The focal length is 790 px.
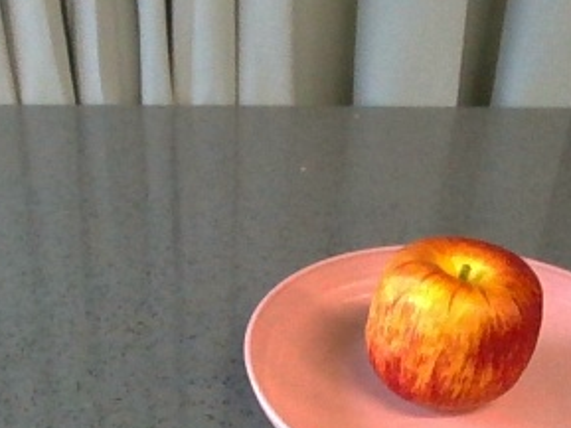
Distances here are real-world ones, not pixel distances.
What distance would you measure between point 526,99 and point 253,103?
0.828 feet

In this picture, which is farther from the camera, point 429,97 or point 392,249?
point 429,97

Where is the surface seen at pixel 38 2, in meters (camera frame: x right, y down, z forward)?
(-0.211, -0.179, 0.672)

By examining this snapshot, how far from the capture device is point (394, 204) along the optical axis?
549mm

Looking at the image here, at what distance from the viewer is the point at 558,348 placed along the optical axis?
1.251 feet

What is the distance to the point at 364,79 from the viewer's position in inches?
29.51

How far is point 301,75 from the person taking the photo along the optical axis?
735mm

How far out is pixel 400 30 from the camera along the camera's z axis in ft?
2.337

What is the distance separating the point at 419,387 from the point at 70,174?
1.133 ft

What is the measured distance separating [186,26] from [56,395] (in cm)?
42.9

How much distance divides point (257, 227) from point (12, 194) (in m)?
0.175

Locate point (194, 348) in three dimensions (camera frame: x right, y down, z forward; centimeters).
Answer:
(-4.4, 6.6, 37.9)

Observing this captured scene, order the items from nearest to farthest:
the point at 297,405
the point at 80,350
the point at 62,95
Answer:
the point at 297,405 → the point at 80,350 → the point at 62,95

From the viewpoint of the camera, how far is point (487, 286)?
31.3cm

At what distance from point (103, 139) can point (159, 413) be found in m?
0.354

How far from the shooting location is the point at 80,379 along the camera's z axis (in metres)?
0.351

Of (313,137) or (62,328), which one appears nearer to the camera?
(62,328)

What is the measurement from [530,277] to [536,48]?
456mm

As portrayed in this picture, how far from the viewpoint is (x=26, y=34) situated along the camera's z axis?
2.247ft

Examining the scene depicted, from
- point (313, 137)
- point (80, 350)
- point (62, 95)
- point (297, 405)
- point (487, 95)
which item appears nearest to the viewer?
point (297, 405)

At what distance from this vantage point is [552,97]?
0.754m

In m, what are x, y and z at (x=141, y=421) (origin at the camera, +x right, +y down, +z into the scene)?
(-0.062, 0.088, 0.327)
